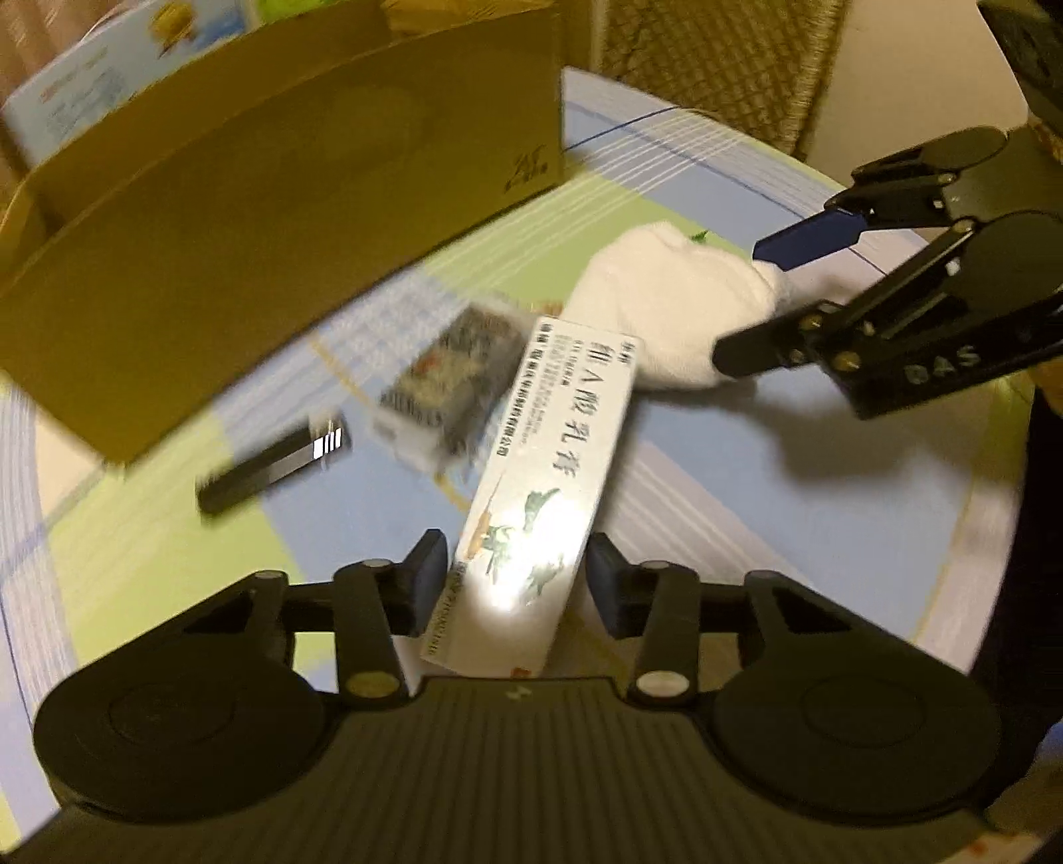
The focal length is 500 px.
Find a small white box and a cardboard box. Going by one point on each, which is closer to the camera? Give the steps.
Small white box: at (503, 598), depth ≈ 13.8 cm
Cardboard box: at (307, 157), depth ≈ 17.9 cm
Compare the depths: 13.8 < 17.9
Closer to the camera: small white box
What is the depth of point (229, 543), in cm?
19.1
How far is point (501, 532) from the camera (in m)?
0.15
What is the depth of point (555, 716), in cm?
5.5
